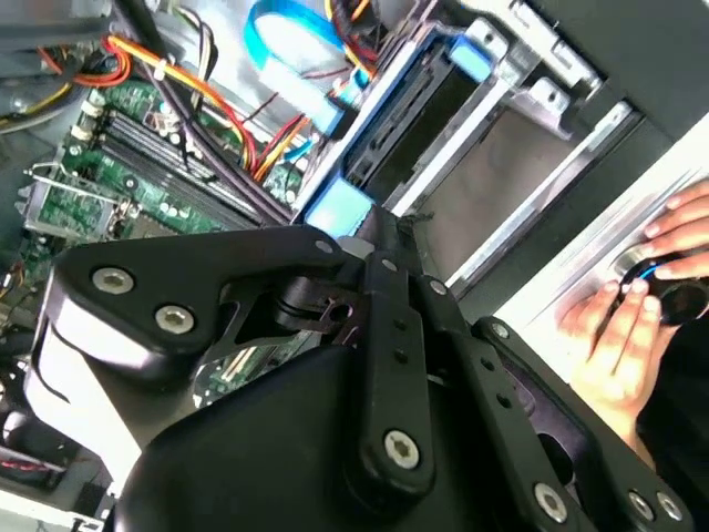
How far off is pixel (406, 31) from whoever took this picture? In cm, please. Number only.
23.0
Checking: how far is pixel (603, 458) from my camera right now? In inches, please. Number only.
3.4
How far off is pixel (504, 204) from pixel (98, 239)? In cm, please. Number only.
31.3
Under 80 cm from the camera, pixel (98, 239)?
Yes.
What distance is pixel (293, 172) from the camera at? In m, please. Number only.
0.333
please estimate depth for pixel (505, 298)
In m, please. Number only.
0.205
